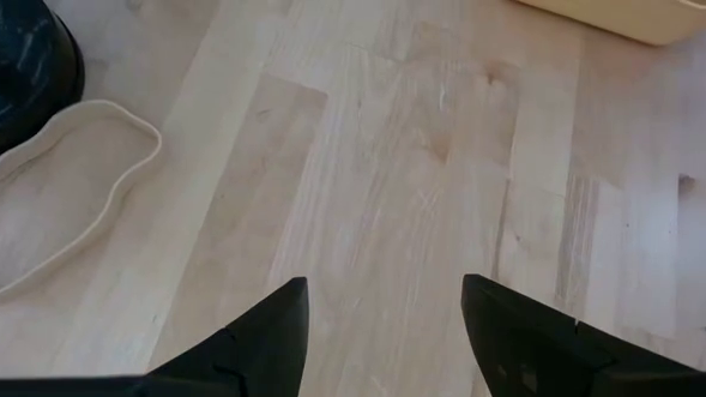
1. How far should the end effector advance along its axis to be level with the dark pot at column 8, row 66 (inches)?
Along the tool axis, the dark pot at column 8, row 66 sits beyond the tool tip by 5.2 in.
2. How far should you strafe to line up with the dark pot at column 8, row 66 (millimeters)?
Lining my fingers up with the dark pot at column 8, row 66 takes a sideways move of 198 mm left.
